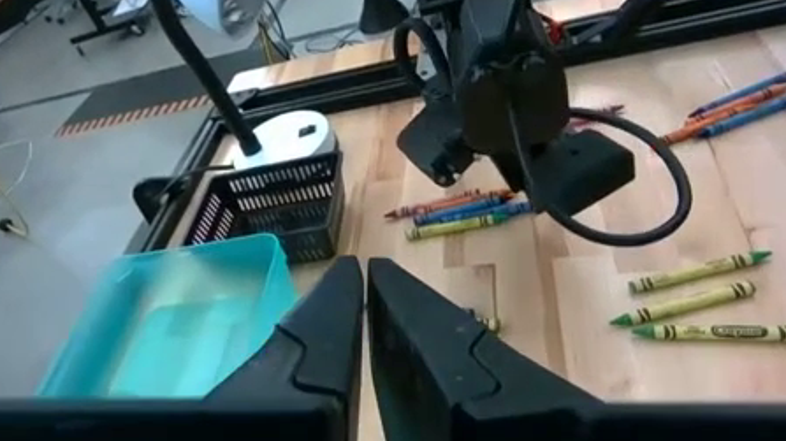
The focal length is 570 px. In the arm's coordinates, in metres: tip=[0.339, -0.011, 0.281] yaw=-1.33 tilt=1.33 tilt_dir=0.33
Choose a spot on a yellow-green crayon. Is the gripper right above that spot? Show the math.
Yellow-green crayon: at (723, 294)
Spot straight below the gripper: below the image
Gap right in the image ≈ 0.183 m
Gap up in the image ≈ 0.186 m
Image right, in the arm's axes = (cos(yaw), sin(yaw)) = (cos(-1.33), sin(-1.33)) = (0.238, -0.971)
Image up, in the arm's axes = (-sin(yaw), cos(yaw)) = (0.971, 0.238)
Move = gap right × image right + gap up × image up = 0.183 × (0.238, -0.971) + 0.186 × (0.971, 0.238) = (0.224, -0.133) m
New position = tip + move = (0.339, -0.011) + (0.224, -0.133) = (0.563, -0.144) m
Distance to move = √(0.224² + (-0.133)²) = 0.261 m
Lined up (within 0.02 m)? 0.261 ≥ 0.02, so no
